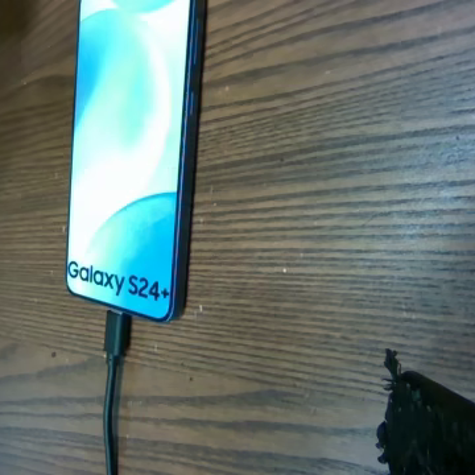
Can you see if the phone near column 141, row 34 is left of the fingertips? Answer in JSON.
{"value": true}
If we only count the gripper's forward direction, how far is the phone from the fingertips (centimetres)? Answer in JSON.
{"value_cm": 14.0}
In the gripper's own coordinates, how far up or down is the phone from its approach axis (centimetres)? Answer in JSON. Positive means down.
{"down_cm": -7.3}
